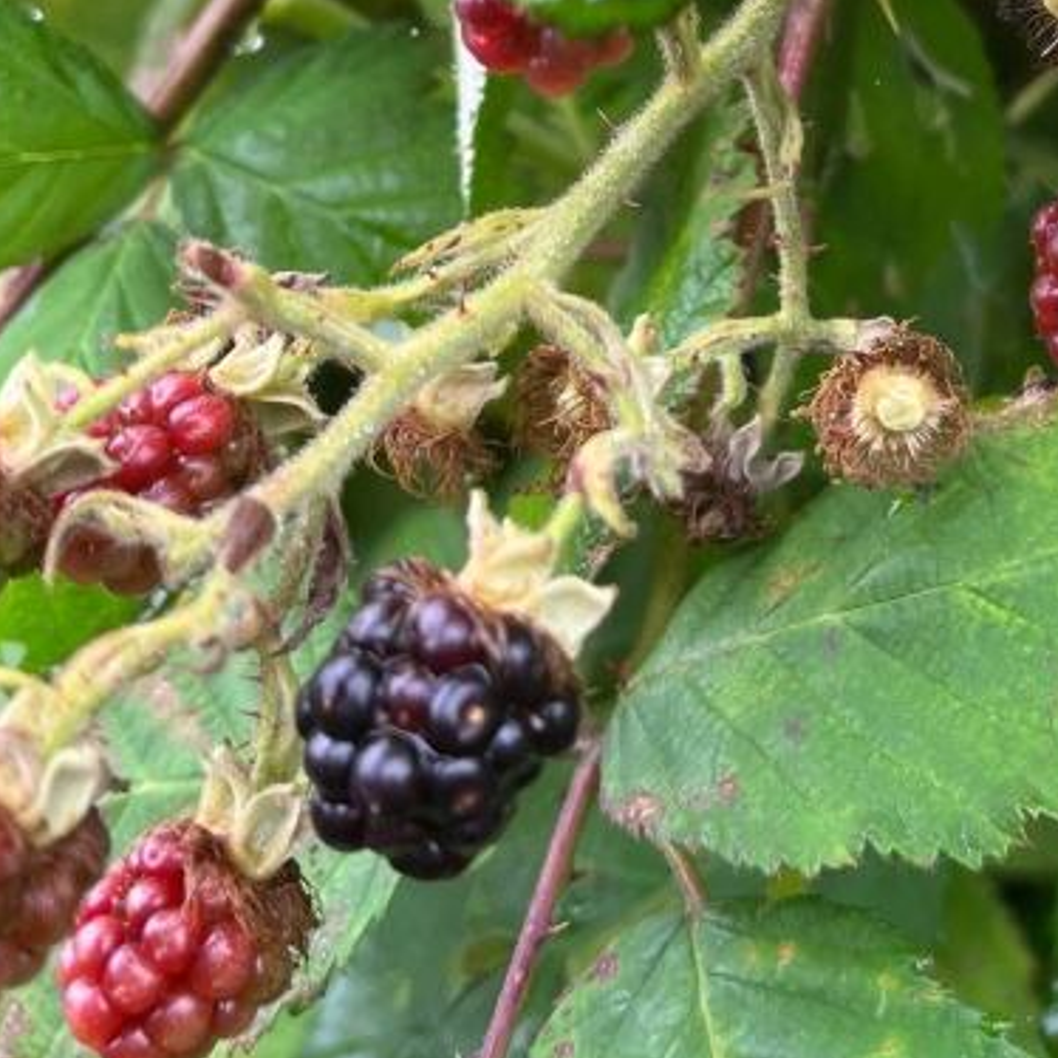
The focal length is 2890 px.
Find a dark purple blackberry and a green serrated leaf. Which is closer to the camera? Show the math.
Dark purple blackberry: pixel (431, 722), depth ≈ 19.2 cm
Green serrated leaf: pixel (983, 635), depth ≈ 22.4 cm
Comparison: 19.2 < 22.4
Closer to the camera: dark purple blackberry
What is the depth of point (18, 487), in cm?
21.1
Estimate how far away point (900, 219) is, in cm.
27.9
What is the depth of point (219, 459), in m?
0.21
